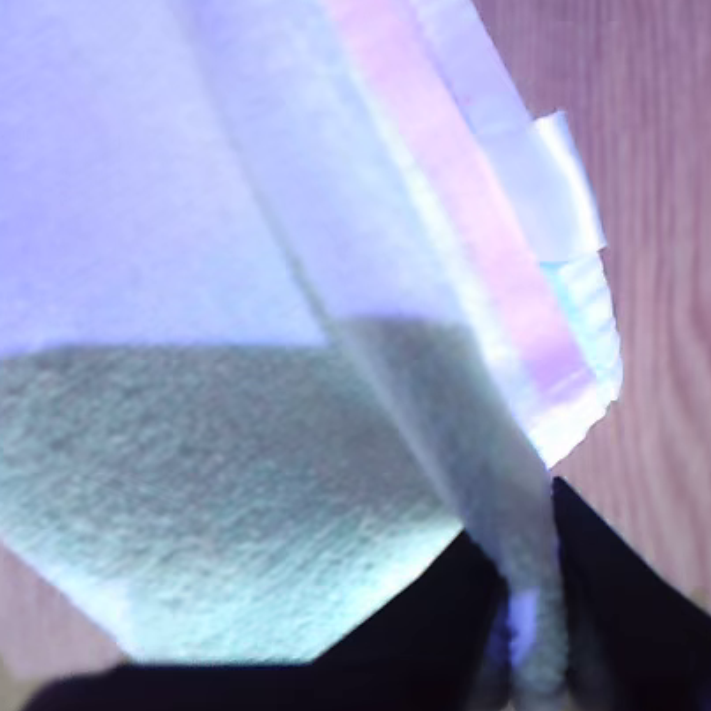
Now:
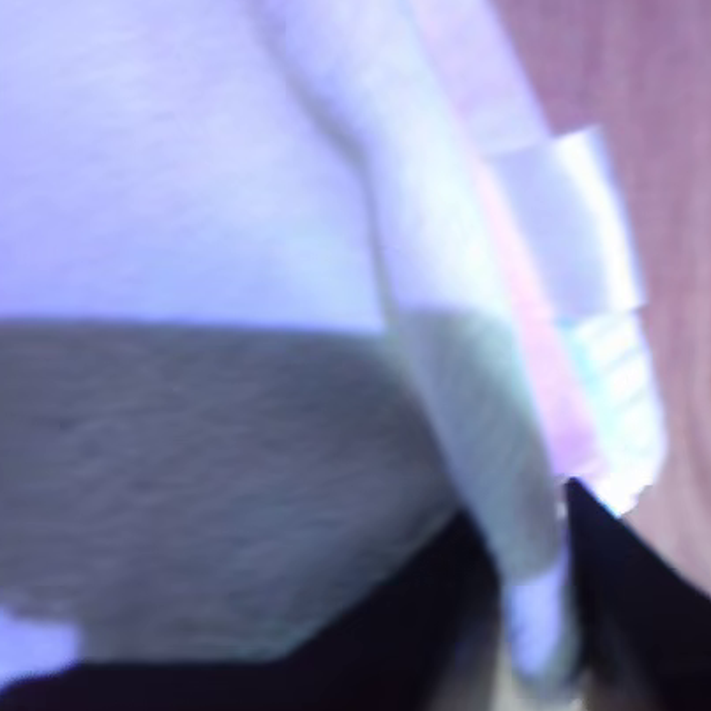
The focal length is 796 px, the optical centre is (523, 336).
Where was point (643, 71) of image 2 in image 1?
[635, 62]
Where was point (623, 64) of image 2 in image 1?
[620, 57]
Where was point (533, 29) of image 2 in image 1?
[550, 29]
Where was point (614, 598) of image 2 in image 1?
on the gripper
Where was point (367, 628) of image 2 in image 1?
on the gripper
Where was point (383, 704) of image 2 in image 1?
on the gripper
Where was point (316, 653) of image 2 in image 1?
on the gripper
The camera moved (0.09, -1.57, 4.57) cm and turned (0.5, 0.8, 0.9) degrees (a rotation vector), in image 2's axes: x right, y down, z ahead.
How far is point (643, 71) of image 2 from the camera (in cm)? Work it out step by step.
In image 1: (635, 62)
Lens distortion: small
With the camera's turn undone = (635, 62) rotated by (-0.5, -0.8, -0.9) degrees = (619, 69)
Disparity in x = 619 - 643 = -24 px
Pixels from centre = 619 - 523 = 96 px
Depth = (focal length * move right - pixels from centre * move ahead) / disparity = (796 * 0.09 - 96 * 4.57) / (-24) = (71.64 - 438.72) / (-24) = -367.08 / (-24) = 15.3 cm
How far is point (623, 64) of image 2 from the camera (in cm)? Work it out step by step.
In image 1: (620, 57)
Lens distortion: small
With the camera's turn undone = (620, 57) rotated by (-0.5, -0.8, -0.9) degrees = (604, 64)
Disparity in x = 604 - 623 = -19 px
Pixels from centre = 604 - 523 = 81 px
Depth = (focal length * move right - pixels from centre * move ahead) / disparity = (796 * 0.09 - 81 * 4.57) / (-19) = (71.64 - 370.17) / (-19) = -298.53 / (-19) = 15.7 cm
